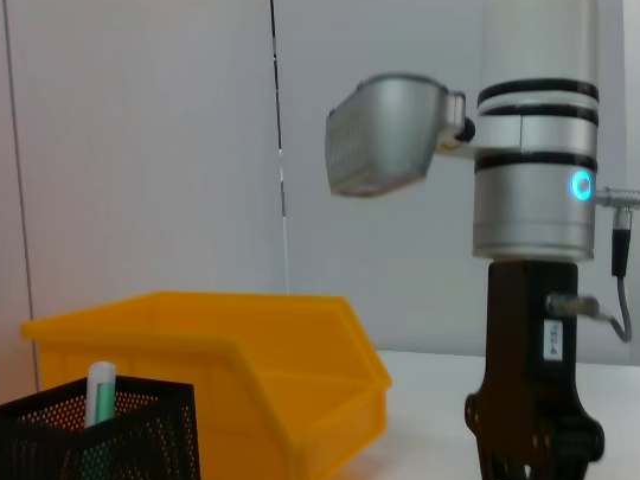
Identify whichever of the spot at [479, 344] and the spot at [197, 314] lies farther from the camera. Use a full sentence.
Of the spot at [479, 344] and the spot at [197, 314], the more distant from the viewpoint is the spot at [479, 344].
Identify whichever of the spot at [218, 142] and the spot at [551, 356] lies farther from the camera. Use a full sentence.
Of the spot at [218, 142] and the spot at [551, 356], the more distant from the viewpoint is the spot at [218, 142].
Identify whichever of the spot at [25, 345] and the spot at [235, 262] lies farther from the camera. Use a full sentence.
Of the spot at [25, 345] and the spot at [235, 262], the more distant from the viewpoint is the spot at [235, 262].
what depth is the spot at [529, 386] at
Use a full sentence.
Relative to the camera, the spot at [529, 386] sits at a depth of 12.8 inches.
